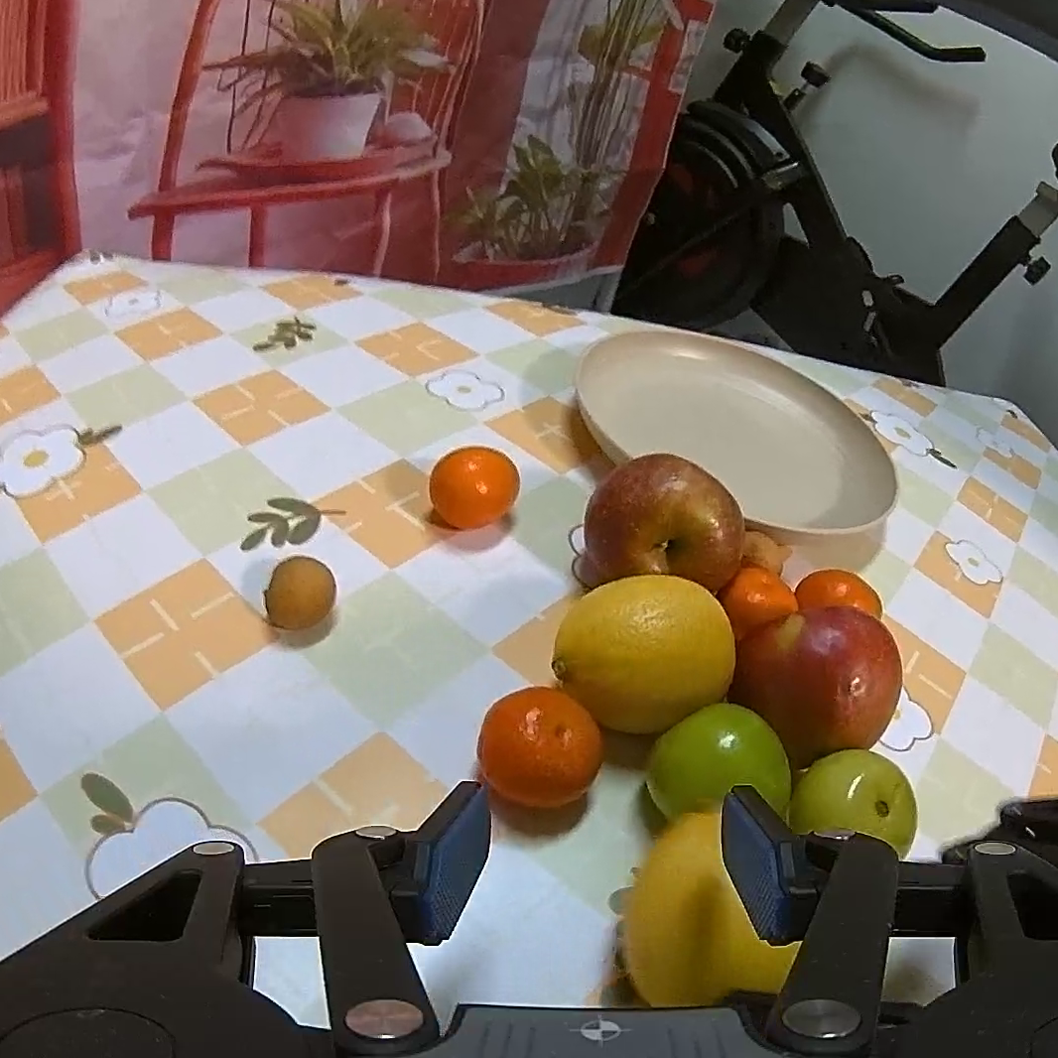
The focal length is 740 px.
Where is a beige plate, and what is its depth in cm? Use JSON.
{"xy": [807, 471], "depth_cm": 43.1}
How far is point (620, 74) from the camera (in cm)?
96.6
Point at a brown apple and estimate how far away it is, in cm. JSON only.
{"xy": [658, 516], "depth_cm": 28.8}
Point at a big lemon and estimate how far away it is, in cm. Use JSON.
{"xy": [642, 650], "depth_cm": 24.4}
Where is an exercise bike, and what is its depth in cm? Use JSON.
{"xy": [714, 252], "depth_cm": 133.4}
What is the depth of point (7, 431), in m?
0.288
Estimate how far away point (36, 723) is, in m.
0.206
